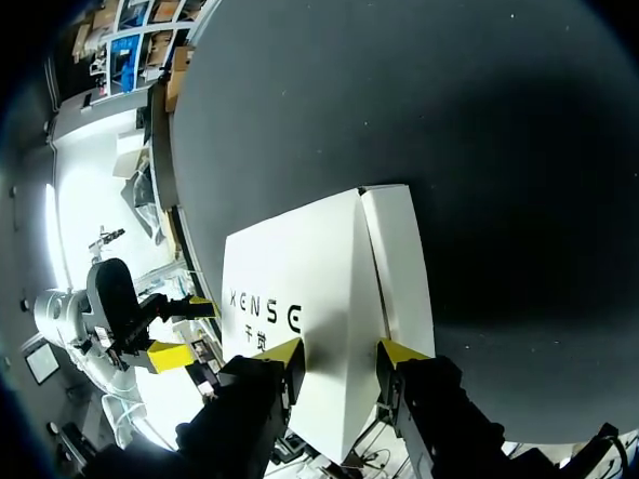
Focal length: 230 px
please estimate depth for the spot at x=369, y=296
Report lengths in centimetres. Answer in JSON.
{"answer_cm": 10.3}
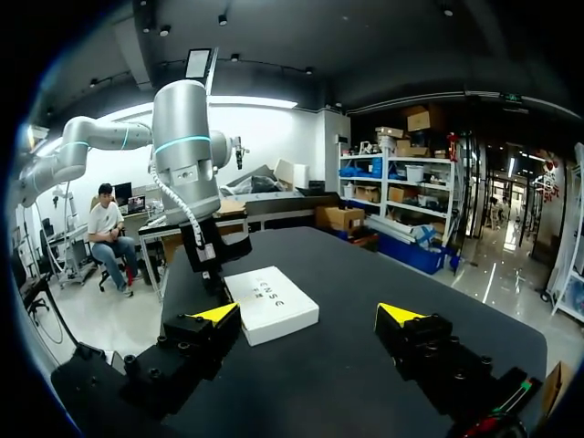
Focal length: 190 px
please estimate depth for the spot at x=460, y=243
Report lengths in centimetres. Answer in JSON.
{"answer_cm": 204.8}
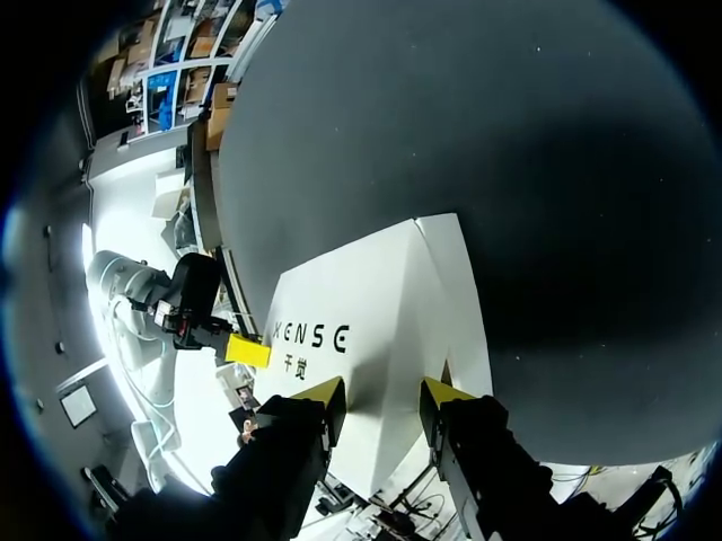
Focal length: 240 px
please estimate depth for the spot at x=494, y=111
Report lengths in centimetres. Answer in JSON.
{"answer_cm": 9.4}
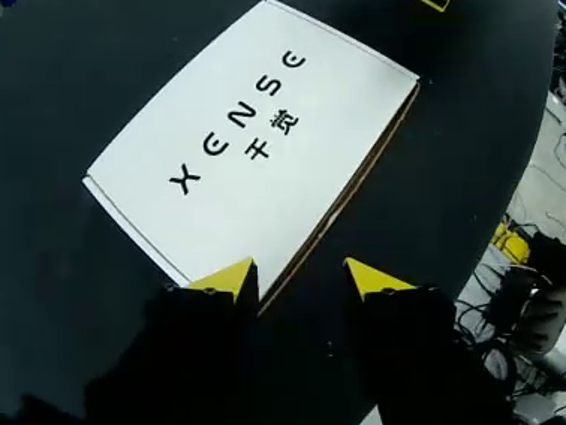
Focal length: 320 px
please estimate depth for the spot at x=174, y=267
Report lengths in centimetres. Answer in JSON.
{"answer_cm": 16.9}
